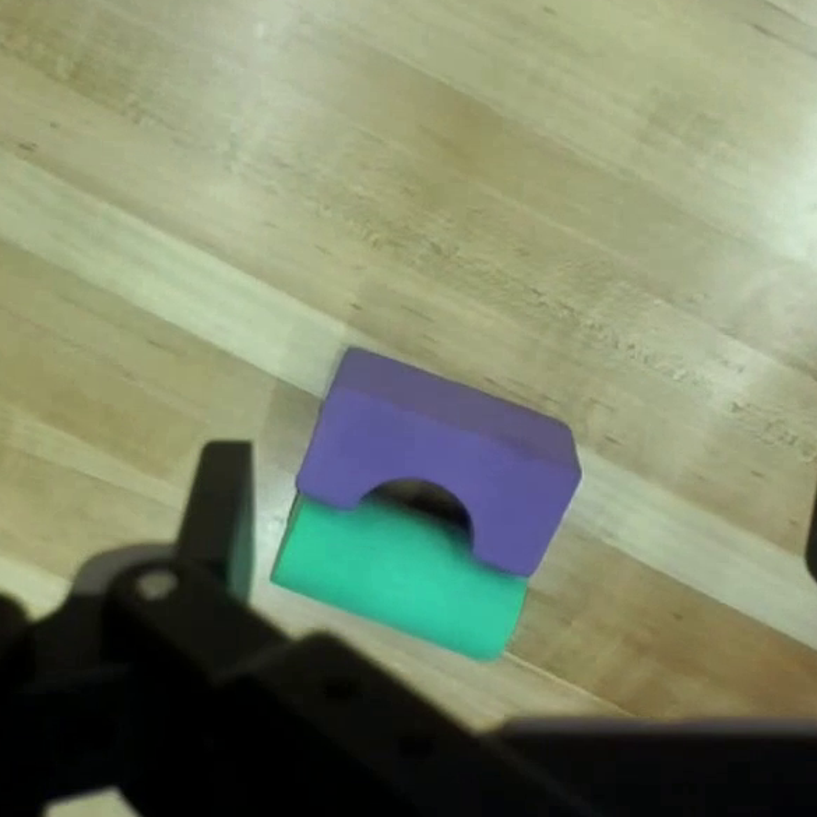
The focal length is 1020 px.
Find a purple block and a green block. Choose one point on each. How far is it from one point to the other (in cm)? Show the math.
Purple block: pixel (407, 423), depth ≈ 29.2 cm
Green block: pixel (381, 560), depth ≈ 30.5 cm
Offset in the image plane ≈ 4.2 cm
Depth offset = 30.5 - 29.2 = 1.3 cm
Total distance = √(offset in the image plane² + depth offset²) = √(4.2² + 1.3²) = 4.4 cm
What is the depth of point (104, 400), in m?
0.339
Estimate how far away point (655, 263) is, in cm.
30.7
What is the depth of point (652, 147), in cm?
29.6
